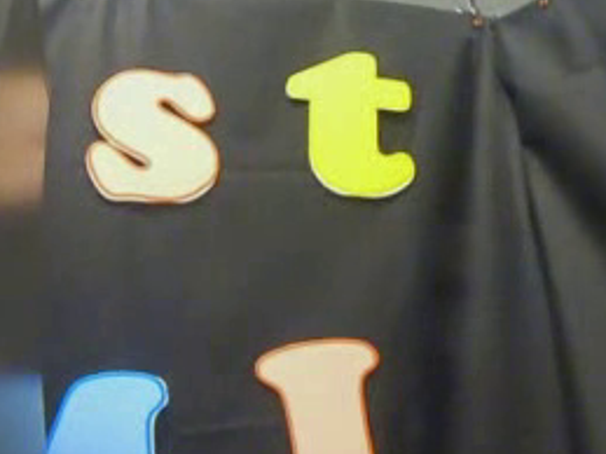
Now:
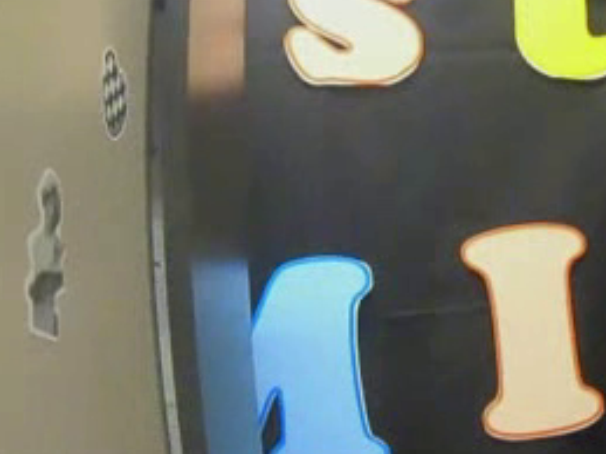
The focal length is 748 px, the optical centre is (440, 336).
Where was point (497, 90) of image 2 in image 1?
[289, 209]
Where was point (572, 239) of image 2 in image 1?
[365, 354]
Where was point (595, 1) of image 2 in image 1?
[386, 119]
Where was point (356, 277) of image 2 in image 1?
[153, 392]
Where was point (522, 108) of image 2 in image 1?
[314, 227]
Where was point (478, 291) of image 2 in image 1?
[273, 406]
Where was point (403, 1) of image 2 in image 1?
[202, 119]
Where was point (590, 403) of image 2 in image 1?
out of view
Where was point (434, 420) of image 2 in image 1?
out of view
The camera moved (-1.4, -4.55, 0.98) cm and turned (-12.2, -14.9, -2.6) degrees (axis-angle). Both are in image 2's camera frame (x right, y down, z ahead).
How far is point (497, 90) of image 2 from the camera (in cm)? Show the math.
In image 1: (289, 209)
Lens distortion: too large to triangulate
Depth ~ 96.6 cm
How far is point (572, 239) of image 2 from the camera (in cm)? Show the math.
In image 1: (365, 354)
Lens distortion: too large to triangulate
Depth ~ 96.7 cm
